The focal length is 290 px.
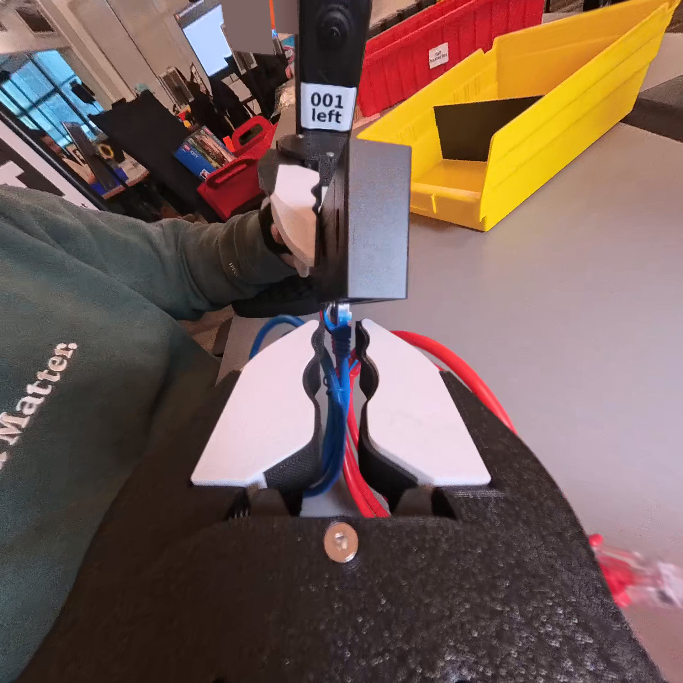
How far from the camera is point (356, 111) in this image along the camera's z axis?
0.763m

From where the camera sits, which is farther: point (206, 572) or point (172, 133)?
point (172, 133)

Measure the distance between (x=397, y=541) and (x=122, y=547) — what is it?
0.050 metres

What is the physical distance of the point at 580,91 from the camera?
10.89 inches

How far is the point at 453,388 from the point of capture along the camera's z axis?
0.289 feet

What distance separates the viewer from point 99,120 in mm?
833

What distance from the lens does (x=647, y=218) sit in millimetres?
261

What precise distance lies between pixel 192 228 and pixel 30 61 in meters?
6.999

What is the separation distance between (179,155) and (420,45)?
2.702 ft

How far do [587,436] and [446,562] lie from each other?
191 millimetres

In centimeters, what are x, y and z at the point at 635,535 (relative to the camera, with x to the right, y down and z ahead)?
(15.0, 9.9, 14.6)

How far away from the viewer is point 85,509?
20.9 cm

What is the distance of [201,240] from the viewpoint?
361 millimetres

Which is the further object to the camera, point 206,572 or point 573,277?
point 573,277

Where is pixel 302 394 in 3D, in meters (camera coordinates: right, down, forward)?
(-0.012, 0.016, 0.086)

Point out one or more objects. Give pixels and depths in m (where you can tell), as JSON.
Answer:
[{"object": "red cord", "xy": [462, 366]}, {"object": "yellow bin", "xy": [517, 148], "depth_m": 0.271}, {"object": "red bin", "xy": [424, 55], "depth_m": 0.611}, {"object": "switch", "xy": [376, 221], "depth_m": 0.103}, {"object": "blue ethernet cord", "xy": [345, 382]}]

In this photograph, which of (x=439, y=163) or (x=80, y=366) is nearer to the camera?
(x=80, y=366)

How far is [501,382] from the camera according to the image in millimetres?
219
